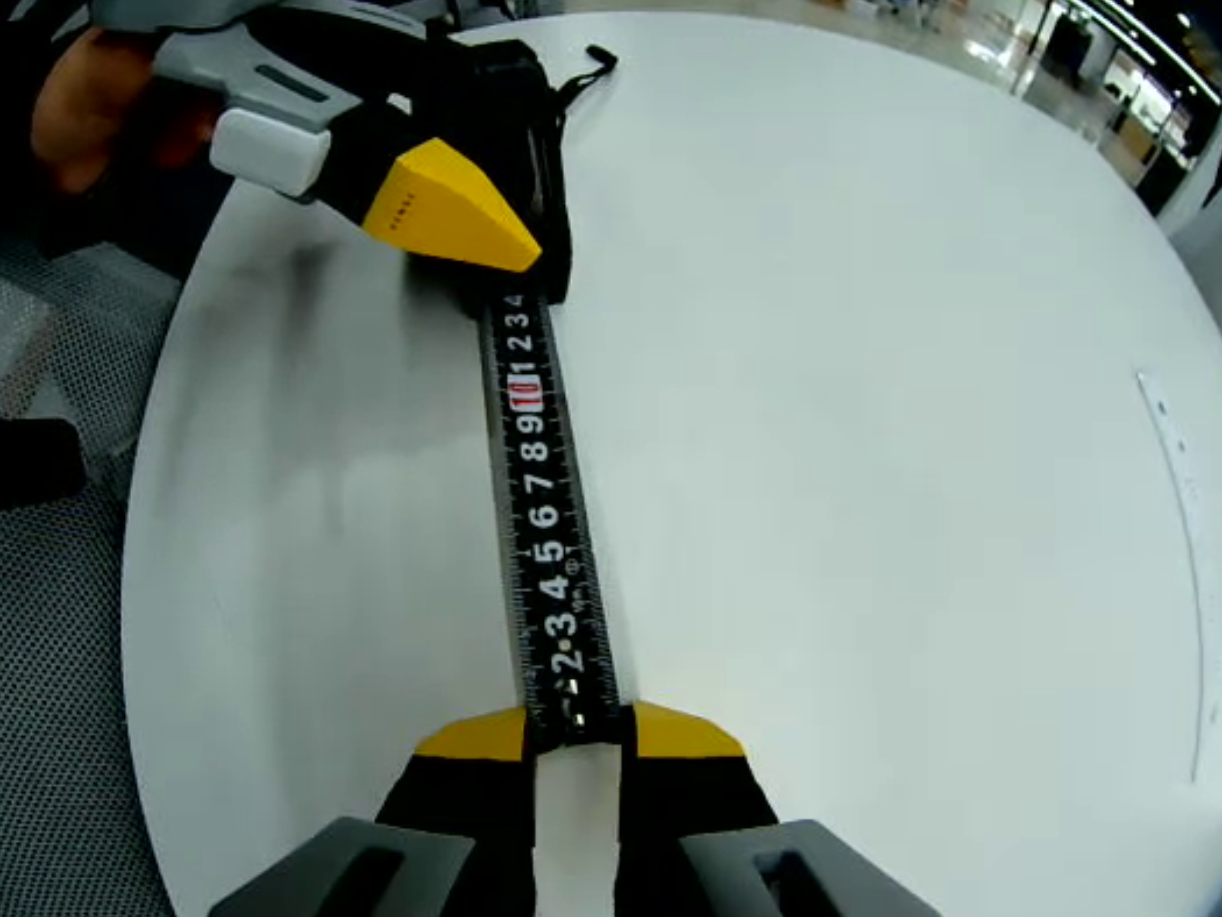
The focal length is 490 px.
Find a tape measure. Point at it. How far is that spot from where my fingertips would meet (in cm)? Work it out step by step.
Where the fingertips would meet: at (595, 689), depth ~ 12.5 cm
Tape measure: at (571, 701), depth ~ 10.6 cm
Forward = object depth - fingertip depth = 10.6 - 12.5 = -1.9 cm
Right of the fingertips ~ -0.6 cm
Down from the fingertips ~ -0.6 cm
Straight-line distance = sqrt(forward**2 + right**2 + down**2) = sqrt((-1.9)**2 + (-0.6)**2 + (-0.6)**2) = 2.1 cm
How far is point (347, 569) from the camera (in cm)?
14.8
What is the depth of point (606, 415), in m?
0.161
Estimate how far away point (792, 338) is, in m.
0.168
